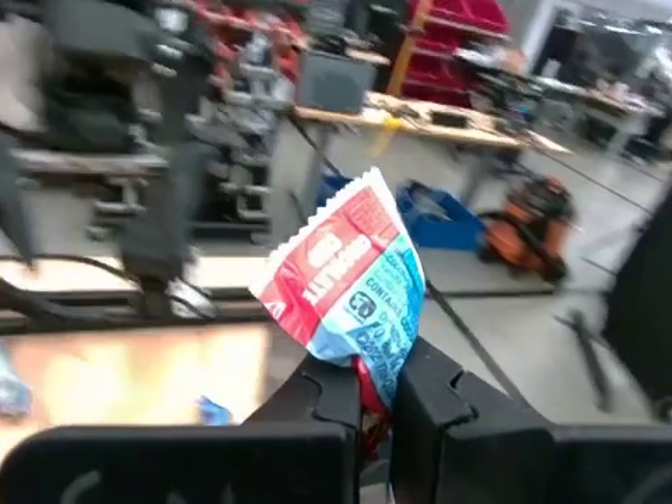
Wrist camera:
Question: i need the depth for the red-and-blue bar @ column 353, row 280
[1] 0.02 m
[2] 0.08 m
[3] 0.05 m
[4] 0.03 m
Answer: 2

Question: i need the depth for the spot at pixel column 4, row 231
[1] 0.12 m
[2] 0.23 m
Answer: 2

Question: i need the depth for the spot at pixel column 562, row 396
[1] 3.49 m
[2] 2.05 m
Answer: 2

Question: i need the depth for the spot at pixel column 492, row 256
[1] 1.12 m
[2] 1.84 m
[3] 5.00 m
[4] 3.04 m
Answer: 4

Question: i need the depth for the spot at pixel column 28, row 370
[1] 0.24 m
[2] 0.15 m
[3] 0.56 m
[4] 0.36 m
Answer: 3

